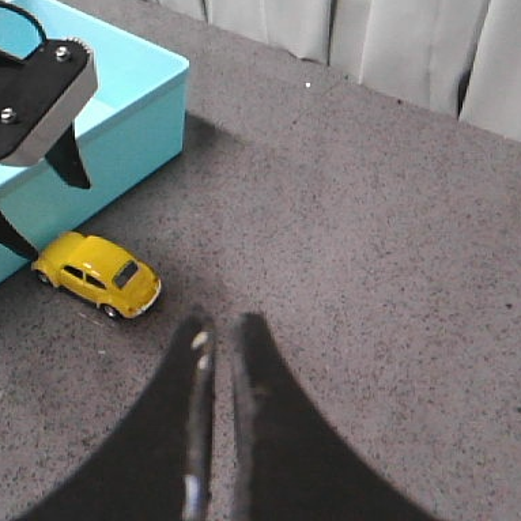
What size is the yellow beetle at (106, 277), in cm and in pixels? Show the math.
Actual span ≈ 10.0 cm
Edges: (47, 246), (153, 302)
Span in pixels = √((153 − 47)² + (302 − 246)²) = 120 px
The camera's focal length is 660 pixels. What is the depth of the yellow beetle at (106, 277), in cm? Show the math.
Depth = focal length × actual span ÷ span in pixels = 660 × 10.0 ÷ 120 = 55.0 cm
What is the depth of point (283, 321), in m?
0.515
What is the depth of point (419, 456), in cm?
43.5
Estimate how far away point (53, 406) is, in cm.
46.6
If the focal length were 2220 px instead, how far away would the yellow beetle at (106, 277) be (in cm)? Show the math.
Depth = focal length × actual span ÷ span in pixels = 2220 × 10.0 ÷ 120 = 185.0 cm
